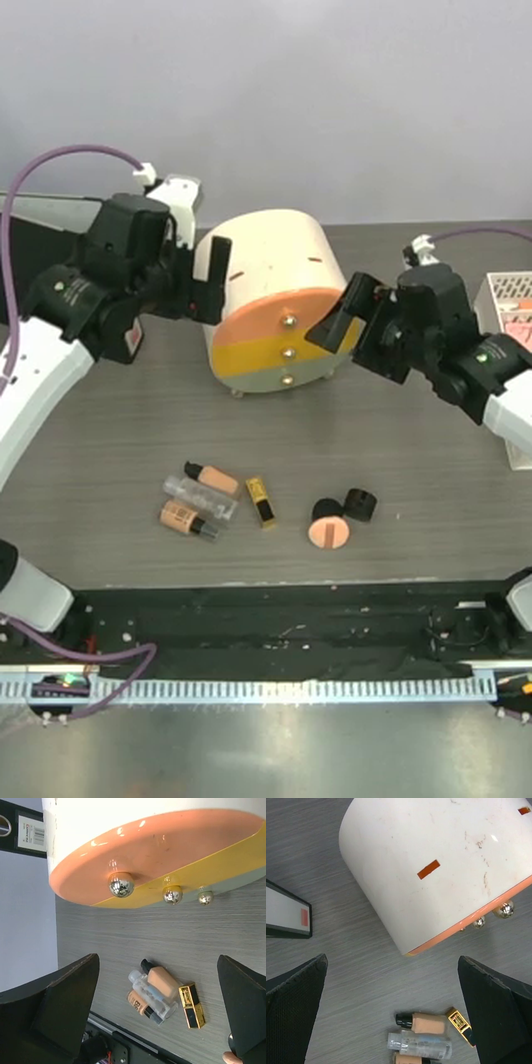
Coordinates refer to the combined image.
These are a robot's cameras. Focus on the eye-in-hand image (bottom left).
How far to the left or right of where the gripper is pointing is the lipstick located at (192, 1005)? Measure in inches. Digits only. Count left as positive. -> -2.2
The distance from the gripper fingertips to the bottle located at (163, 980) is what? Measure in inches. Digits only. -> 10.4
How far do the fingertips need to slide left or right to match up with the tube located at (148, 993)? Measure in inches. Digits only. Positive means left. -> +0.8
